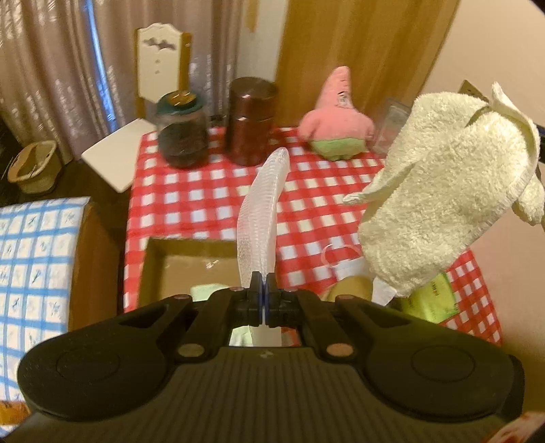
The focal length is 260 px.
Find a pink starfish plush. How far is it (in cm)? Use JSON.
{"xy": [337, 131], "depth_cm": 57.8}
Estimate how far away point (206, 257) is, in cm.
45.3
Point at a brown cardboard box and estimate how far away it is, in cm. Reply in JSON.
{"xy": [176, 265], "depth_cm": 43.6}
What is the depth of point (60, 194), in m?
1.29
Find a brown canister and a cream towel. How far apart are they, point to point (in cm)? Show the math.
Brown canister: pixel (252, 96), depth ≈ 47.0 cm
Cream towel: pixel (426, 202), depth ≈ 19.7 cm
Gap across the image ≈ 28.4 cm
Depth gap = 47.0 - 19.7 = 27.3 cm
Distance = √(gap across the image² + depth gap²) = √(28.4² + 27.3²) = 39.4 cm
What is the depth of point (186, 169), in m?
0.57
